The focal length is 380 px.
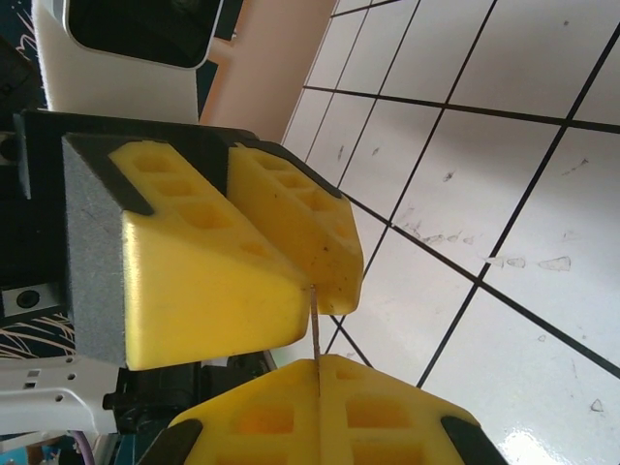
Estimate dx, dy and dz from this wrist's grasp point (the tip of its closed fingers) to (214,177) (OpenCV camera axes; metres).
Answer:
(-0.033, -0.054, 0.033)

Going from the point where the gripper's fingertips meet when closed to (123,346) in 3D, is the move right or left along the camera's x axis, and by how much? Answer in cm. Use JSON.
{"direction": "left", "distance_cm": 4.1}

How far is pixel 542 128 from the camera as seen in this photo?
0.22 meters

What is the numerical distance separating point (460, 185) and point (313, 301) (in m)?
0.21

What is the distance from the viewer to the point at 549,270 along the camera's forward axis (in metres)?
0.20

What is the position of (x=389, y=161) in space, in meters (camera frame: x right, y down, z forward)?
(0.070, -0.066, 0.334)

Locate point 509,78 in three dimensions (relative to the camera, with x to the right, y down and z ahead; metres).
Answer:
(0.130, -0.102, 0.246)

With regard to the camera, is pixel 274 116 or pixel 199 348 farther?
pixel 274 116

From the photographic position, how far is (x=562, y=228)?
19.5 centimetres

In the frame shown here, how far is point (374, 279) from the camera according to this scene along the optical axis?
313 mm

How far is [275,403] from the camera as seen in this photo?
0.230 ft

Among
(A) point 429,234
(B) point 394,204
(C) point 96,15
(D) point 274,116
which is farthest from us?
(D) point 274,116

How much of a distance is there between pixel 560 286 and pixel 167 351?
190mm

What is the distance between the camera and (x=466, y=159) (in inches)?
10.27

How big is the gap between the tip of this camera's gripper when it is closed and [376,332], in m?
0.21

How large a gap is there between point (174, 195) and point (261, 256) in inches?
1.04

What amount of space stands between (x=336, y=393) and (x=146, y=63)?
11.2cm

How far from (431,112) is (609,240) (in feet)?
0.55

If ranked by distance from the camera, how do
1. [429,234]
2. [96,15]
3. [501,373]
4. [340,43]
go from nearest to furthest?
[96,15], [501,373], [429,234], [340,43]

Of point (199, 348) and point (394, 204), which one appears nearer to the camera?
point (199, 348)

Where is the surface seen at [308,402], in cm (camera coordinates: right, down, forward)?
(0.0, 3.0, 6.8)

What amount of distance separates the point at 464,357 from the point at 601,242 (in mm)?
95

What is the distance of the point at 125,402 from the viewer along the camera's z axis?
321 mm

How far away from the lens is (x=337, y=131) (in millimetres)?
431

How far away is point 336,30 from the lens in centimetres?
50.0

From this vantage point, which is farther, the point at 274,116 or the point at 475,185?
the point at 274,116

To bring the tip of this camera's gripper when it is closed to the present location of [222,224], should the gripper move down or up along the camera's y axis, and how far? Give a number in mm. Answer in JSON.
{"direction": "up", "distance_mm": 37}
